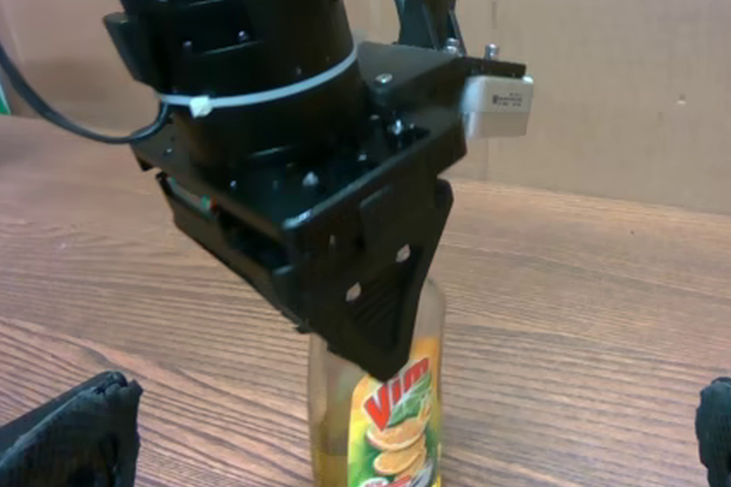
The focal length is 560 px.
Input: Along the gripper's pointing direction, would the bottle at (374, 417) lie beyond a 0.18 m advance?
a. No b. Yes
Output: a
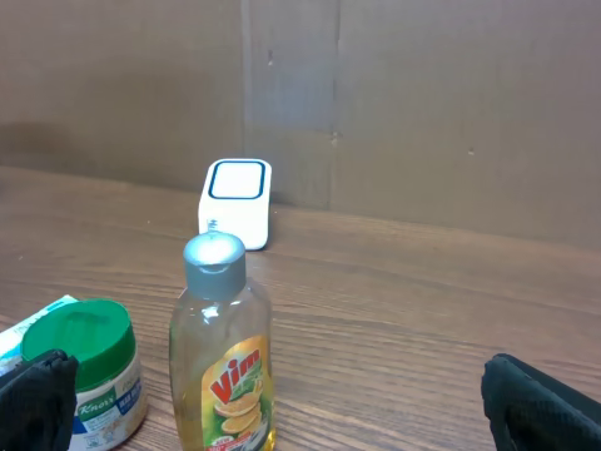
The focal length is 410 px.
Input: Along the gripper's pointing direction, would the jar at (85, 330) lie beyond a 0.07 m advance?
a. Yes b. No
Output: a
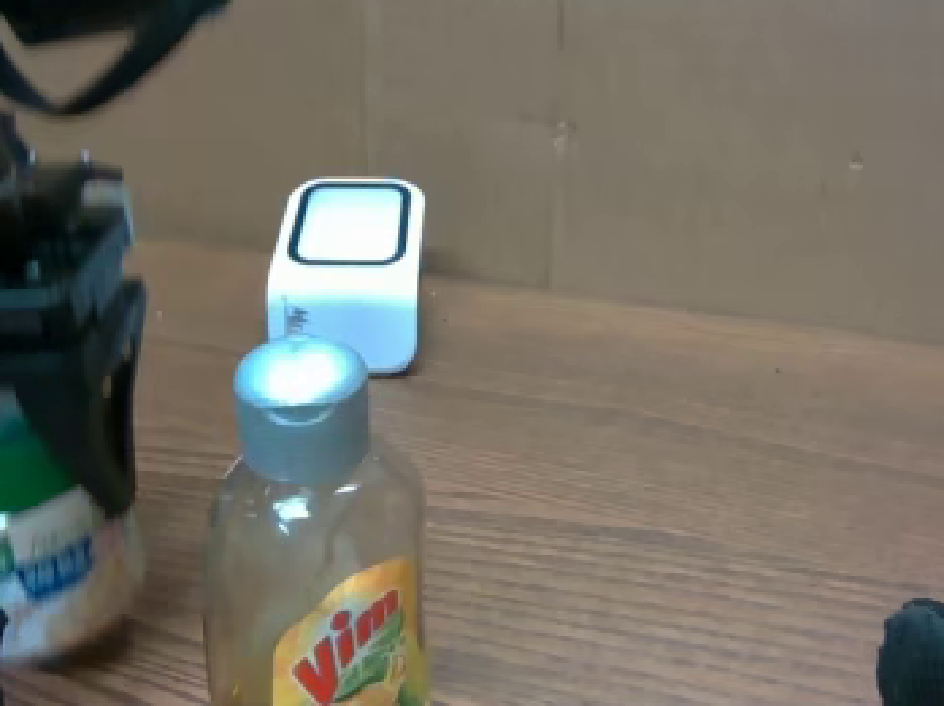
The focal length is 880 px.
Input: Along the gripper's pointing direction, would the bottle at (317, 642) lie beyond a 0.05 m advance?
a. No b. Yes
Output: b
